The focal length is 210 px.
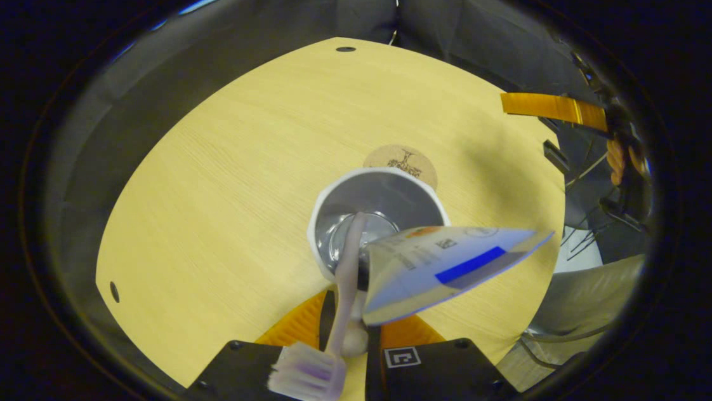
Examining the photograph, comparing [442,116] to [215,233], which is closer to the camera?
[215,233]

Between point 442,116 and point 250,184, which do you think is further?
point 442,116

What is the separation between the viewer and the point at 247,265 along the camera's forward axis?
20.6 cm

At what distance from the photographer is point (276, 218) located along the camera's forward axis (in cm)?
23.6

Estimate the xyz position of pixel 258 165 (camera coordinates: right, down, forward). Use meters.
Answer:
(-0.139, -0.058, 0.263)

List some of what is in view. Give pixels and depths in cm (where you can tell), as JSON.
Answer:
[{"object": "round cork coaster", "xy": [402, 158]}, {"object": "white cup", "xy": [320, 214]}, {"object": "pale toothbrush", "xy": [342, 283]}, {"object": "wooden table", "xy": [230, 168], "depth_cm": 25.7}]

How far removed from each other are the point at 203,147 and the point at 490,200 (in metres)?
0.500

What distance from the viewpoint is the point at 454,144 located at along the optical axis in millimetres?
324

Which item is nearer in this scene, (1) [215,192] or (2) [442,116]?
(1) [215,192]

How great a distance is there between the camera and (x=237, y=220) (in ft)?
0.745

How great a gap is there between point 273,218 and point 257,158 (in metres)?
0.110

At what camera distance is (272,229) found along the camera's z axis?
9.03 inches

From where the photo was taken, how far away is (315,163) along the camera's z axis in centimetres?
27.6

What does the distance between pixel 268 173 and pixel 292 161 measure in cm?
3.9

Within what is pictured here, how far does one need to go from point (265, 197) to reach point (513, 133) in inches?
22.45

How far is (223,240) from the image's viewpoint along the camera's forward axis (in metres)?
0.215

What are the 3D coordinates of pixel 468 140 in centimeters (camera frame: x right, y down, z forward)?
(21.5, -13.2, 33.3)

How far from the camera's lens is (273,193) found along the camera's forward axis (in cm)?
24.9
